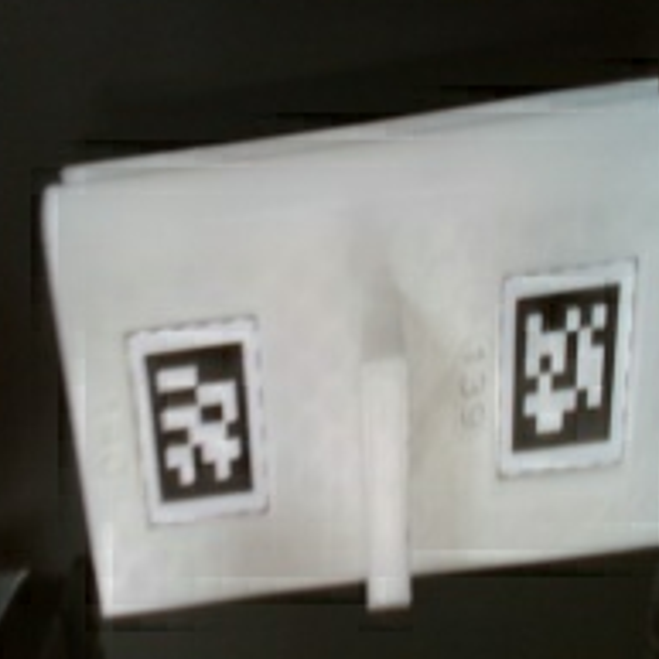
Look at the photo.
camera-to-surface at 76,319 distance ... 11cm
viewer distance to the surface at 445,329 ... 11cm
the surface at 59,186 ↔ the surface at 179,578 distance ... 5cm
